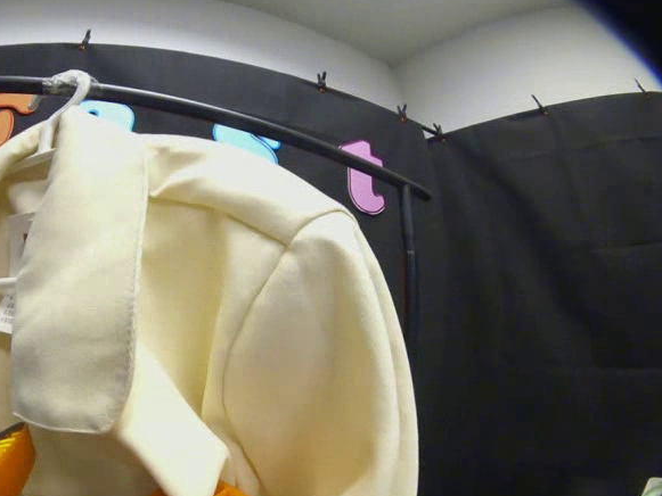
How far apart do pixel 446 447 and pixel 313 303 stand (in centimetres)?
130.3

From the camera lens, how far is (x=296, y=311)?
0.15m

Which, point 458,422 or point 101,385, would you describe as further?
point 458,422

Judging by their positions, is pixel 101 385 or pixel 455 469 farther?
pixel 455 469

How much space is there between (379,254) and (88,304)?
1140 millimetres

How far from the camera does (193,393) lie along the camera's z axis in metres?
0.15

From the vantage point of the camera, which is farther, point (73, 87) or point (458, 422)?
point (458, 422)

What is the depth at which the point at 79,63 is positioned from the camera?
77.7 cm

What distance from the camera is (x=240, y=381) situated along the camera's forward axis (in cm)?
15.0

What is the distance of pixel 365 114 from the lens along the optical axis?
4.504 feet

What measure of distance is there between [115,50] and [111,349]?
1.20 m

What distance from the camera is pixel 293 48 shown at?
6.948 ft

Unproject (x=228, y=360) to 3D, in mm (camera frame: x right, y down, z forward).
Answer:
(-45, 58, 153)

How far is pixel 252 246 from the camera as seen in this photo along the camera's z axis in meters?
0.16

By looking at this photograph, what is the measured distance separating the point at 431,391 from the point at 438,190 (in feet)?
2.93

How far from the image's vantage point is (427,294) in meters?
1.29

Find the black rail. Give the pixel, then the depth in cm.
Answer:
(234, 116), 31.9 cm

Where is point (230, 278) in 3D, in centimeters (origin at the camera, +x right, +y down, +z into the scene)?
(-4.5, 1.5, 16.0)
